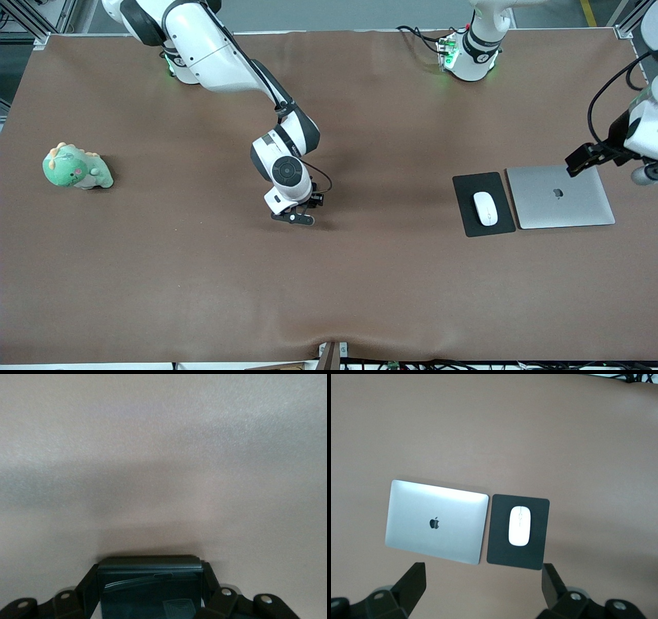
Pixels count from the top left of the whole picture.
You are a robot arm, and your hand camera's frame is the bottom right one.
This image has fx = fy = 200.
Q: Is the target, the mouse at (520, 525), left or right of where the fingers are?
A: Right
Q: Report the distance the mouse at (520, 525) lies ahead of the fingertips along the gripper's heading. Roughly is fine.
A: 39cm
